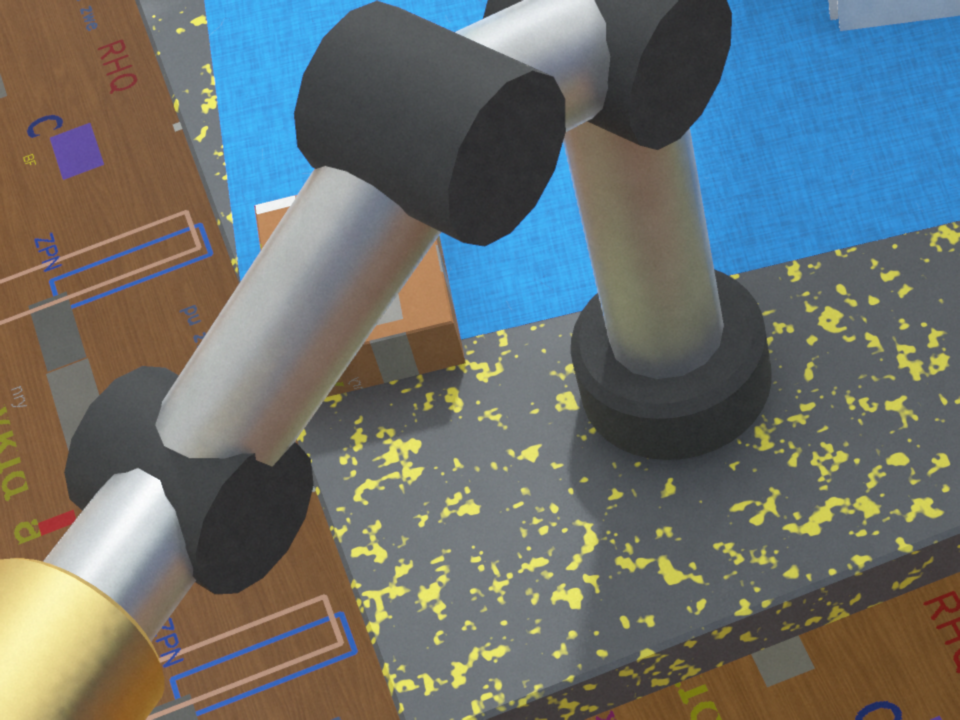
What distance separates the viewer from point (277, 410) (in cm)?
82.4

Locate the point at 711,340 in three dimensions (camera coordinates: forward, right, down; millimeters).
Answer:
(957, 86, -7)

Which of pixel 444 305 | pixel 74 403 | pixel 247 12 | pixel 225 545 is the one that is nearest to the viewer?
pixel 225 545

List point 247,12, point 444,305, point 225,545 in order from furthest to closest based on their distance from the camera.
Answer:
point 247,12, point 444,305, point 225,545

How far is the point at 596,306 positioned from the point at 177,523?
22.3 centimetres

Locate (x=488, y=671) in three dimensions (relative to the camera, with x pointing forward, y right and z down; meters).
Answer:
(0.938, 0.003, 0.114)

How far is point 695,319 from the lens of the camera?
93.9 centimetres

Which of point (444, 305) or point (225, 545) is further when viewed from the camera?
point (444, 305)

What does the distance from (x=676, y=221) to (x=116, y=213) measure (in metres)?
1.117

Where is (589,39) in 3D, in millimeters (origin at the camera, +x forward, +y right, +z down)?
(809, 35, -101)

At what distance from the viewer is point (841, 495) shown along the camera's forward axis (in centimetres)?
95.6

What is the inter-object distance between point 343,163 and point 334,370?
0.076 meters

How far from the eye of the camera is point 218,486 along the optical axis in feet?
2.714

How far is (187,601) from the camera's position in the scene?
1726 mm

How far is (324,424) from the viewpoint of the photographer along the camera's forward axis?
1021mm

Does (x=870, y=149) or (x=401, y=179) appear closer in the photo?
(x=401, y=179)

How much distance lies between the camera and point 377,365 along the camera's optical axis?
1017 millimetres

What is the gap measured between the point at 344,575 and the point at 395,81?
3.225 ft

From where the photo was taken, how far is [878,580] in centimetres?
94.5

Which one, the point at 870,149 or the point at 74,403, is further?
the point at 74,403

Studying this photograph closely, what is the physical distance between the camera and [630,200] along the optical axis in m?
0.880

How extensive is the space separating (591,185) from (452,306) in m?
0.162

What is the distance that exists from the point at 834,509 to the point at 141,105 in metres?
1.168
